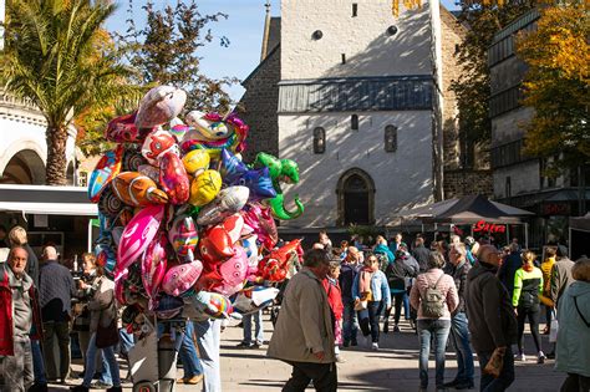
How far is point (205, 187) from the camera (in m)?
9.594
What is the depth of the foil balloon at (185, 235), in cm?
951.6
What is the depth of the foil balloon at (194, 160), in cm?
982.8
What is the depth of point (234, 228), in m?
9.828
